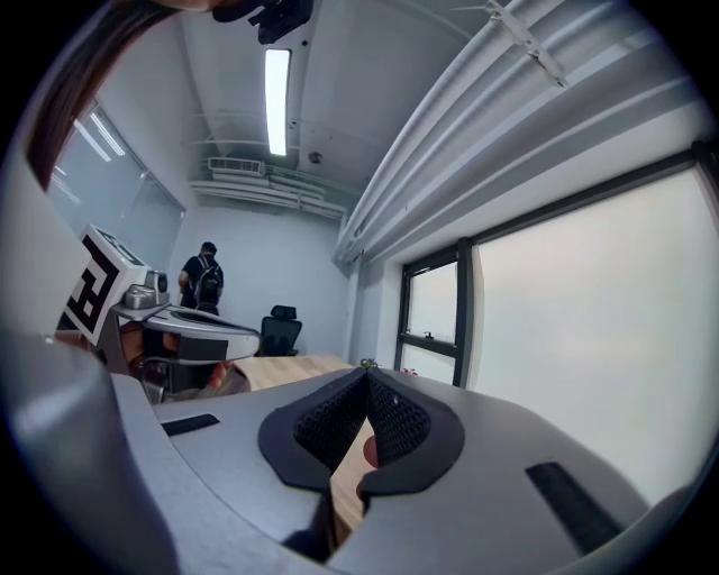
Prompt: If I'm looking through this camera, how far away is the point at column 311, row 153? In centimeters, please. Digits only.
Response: 183.4

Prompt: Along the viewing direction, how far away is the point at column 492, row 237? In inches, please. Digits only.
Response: 40.9

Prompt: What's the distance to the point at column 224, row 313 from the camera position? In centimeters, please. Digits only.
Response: 223.8

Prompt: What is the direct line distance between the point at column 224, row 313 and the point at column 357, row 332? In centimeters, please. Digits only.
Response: 219.2

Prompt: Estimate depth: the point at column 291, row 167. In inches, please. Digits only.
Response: 98.2

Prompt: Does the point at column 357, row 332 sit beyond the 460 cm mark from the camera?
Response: nope

